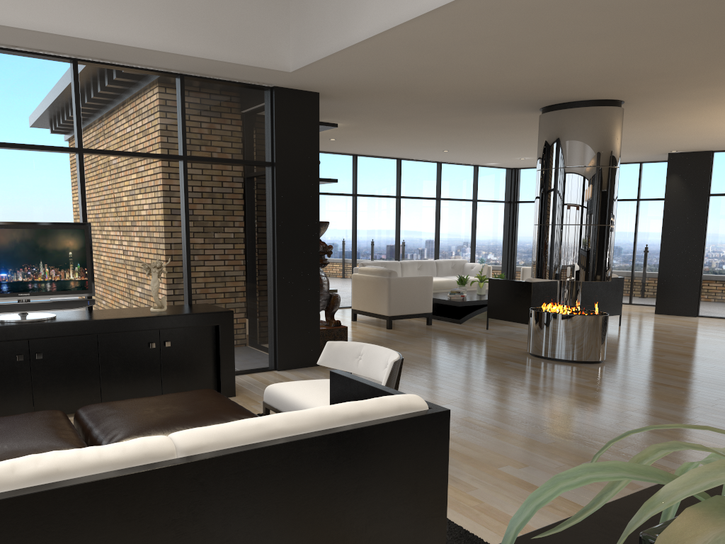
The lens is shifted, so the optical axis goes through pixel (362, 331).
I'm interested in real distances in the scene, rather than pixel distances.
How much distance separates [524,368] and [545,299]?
1.08 meters

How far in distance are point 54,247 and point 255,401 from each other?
1.93 metres

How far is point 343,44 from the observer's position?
4638mm

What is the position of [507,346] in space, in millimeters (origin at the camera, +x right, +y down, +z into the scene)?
(1805, 176, 7792)

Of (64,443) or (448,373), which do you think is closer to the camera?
(64,443)

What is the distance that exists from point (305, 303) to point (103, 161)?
226 cm

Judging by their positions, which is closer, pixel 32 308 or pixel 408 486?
pixel 408 486

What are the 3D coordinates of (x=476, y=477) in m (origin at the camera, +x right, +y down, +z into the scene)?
(0.66, 0.85, 3.62)

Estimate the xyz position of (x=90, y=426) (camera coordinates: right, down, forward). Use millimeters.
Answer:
(-1362, 474, 3126)

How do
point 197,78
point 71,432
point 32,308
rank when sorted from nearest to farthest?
point 71,432, point 32,308, point 197,78

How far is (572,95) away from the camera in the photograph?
20.1 ft

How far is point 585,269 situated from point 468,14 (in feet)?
11.4

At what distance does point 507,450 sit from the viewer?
4.09 metres

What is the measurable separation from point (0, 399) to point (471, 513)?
338 centimetres

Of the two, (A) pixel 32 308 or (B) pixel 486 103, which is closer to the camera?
(A) pixel 32 308

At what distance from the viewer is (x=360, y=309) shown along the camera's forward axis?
9.55 metres

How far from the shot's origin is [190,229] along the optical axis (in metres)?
5.70

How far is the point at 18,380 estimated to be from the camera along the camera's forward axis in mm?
4461

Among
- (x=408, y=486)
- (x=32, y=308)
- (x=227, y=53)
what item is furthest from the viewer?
(x=227, y=53)

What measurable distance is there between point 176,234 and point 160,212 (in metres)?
0.24

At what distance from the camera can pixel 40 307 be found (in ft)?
15.3

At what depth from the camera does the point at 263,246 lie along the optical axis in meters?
6.13

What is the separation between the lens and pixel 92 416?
127 inches
